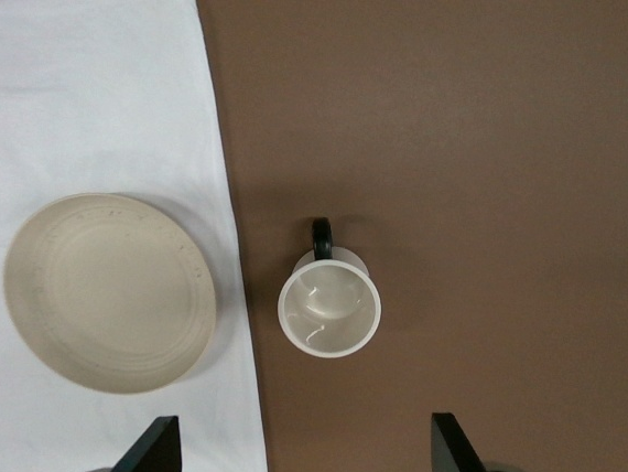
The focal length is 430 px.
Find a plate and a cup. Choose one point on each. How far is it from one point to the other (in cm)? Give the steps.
Plate: pixel (109, 286), depth ≈ 46.7 cm
Cup: pixel (329, 300), depth ≈ 47.8 cm
Gap in the image plane ≈ 24.3 cm
Depth gap = 47.8 − 46.7 = 1.1 cm
Total distance = √(gap in the image plane² + depth gap²) = √(24.3² + 1.1²) = 24.3 cm
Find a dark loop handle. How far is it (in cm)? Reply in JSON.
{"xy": [323, 243], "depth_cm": 40.3}
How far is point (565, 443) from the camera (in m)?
0.524
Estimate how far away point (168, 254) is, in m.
0.457
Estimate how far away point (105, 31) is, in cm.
40.9
